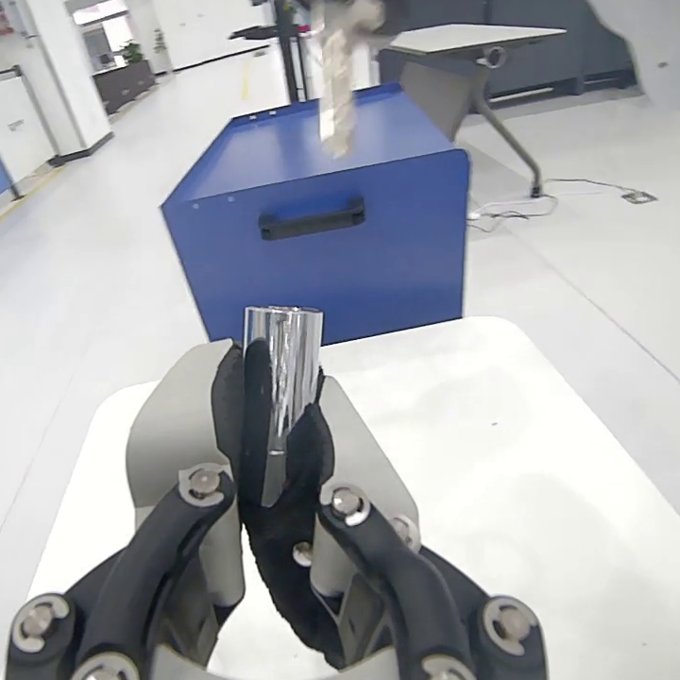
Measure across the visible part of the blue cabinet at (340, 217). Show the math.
Real span ≈ 40.3 cm
Endpoints: (178, 252), (467, 191)
Apparent span = √((467 − 178)² + (252 − 191)²) = 295 px
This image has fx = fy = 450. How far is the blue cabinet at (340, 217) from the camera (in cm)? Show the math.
Depth = focal length × real span ÷ apparent span = 450 × 40.3 ÷ 295 = 61.5 cm
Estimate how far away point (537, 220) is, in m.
2.142
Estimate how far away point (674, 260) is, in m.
1.705
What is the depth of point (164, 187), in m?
3.664
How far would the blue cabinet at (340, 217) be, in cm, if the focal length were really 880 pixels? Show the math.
Depth = focal length × real span ÷ apparent span = 880 × 40.3 ÷ 295 = 120.2 cm
